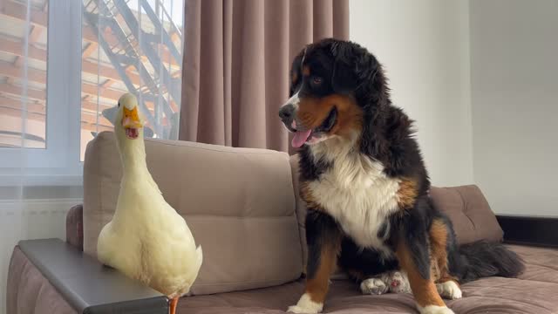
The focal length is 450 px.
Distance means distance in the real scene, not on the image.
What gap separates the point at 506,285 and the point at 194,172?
1049mm

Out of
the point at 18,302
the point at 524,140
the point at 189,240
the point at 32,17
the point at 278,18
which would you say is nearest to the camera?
the point at 189,240

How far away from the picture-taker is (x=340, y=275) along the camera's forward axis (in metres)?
1.59

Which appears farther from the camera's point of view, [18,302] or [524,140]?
[524,140]

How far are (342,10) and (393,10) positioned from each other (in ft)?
2.48

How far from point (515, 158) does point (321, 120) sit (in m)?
2.35

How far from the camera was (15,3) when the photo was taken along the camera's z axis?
1423mm

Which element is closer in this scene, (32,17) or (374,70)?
(374,70)

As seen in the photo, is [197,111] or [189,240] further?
[197,111]

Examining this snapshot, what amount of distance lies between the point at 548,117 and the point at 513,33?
64 cm

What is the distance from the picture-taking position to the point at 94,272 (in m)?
0.83

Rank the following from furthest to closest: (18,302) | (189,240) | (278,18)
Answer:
1. (278,18)
2. (18,302)
3. (189,240)

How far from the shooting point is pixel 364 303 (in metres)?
1.21

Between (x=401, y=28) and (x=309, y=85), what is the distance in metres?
1.91

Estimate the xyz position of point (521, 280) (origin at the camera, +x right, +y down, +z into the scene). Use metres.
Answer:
(0.83, 0.42, 1.53)

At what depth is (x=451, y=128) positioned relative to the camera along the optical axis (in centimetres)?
321

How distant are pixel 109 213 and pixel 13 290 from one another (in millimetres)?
329

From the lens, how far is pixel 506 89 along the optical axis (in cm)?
309

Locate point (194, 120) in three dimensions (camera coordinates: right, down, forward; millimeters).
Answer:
(-314, -135, 1670)

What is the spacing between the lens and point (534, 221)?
227 centimetres

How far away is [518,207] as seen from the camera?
301 cm

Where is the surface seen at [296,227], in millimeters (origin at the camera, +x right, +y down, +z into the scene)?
(59, 244, 1556)

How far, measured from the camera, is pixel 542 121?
9.54 feet
